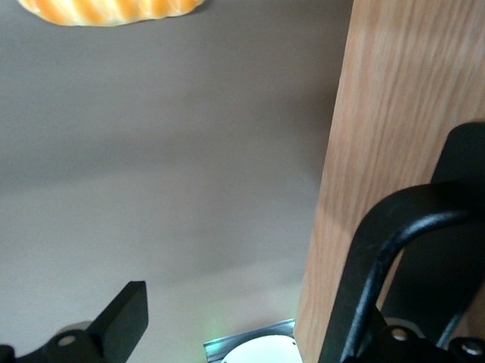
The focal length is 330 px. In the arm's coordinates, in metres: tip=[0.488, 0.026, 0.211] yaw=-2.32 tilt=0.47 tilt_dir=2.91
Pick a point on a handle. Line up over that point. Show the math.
Handle: pixel (418, 252)
Spot straight below the gripper: (202, 107)
Error right in the image ≈ 0.066 m
Error up in the image ≈ 0.032 m (measured parallel to the ground, though from here the point appears below the landing spot)
Image right, in the arm's axes = (cos(yaw), sin(yaw)) = (cos(-2.32), sin(-2.32)) = (-0.681, -0.732)
Image up, in the arm's axes = (-sin(yaw), cos(yaw)) = (0.732, -0.681)
Move = error right × image right + error up × image up = 0.066 × (-0.681, -0.732) + 0.032 × (0.732, -0.681) = (-0.022, -0.070) m
New position = tip + move = (0.488, 0.026) + (-0.022, -0.070) = (0.466, -0.044) m
Distance to move = √((-0.022)² + (-0.070)²) = 0.073 m
Lined up already (within 0.02 m)? 0.073 ≥ 0.02, so no
